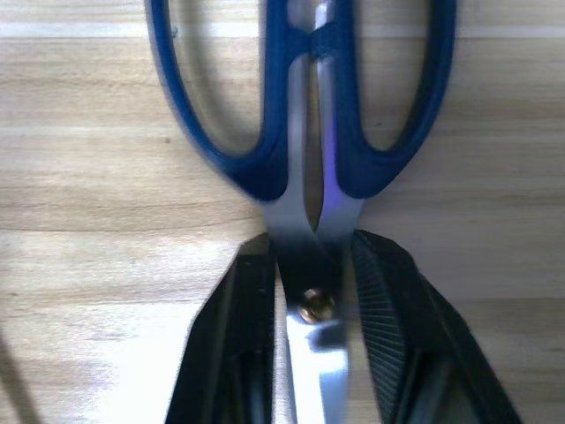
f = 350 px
What distance separates the spot at pixel [178, 170] from the camera? No need to be exact.

approx. 10 centimetres

So which is further, the spot at pixel [486, 116] or the spot at pixel [261, 276]?

the spot at pixel [486, 116]

Guess how far the spot at pixel [76, 78] is from the lens. No need to be exact.

approx. 10 centimetres

